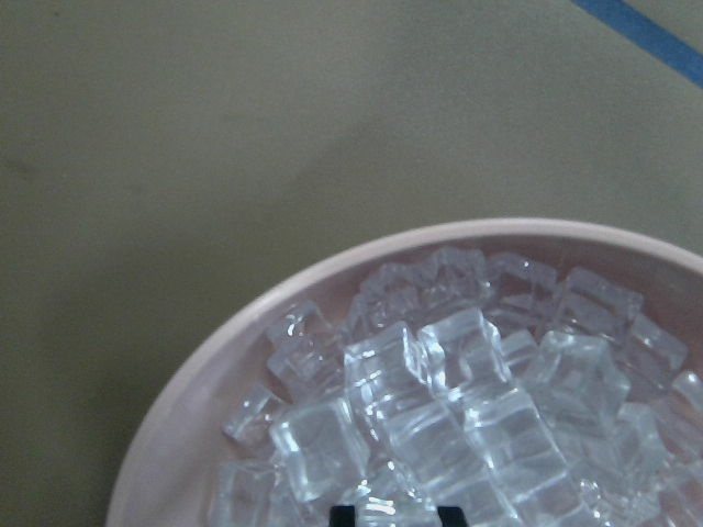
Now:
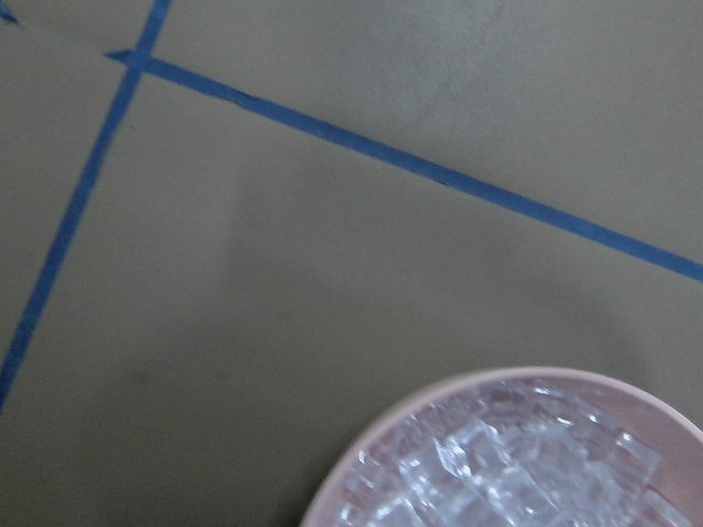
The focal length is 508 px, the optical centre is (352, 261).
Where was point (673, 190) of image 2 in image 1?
out of view
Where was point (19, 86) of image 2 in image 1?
out of view
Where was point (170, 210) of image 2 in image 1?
out of view
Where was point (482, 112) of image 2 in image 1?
out of view
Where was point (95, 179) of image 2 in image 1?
out of view
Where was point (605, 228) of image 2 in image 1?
out of view
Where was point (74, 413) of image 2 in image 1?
out of view
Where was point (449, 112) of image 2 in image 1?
out of view
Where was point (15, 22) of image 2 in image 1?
out of view
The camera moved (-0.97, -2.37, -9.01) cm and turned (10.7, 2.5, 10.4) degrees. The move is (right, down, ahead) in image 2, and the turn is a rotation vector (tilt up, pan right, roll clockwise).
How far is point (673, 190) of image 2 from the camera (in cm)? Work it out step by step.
Same point in image 1: out of view, so can't triangulate
Estimated depth ≈ 30.6 cm
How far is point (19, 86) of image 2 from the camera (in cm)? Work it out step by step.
Same point in image 1: out of view, so can't triangulate
Estimated depth ≈ 29.0 cm
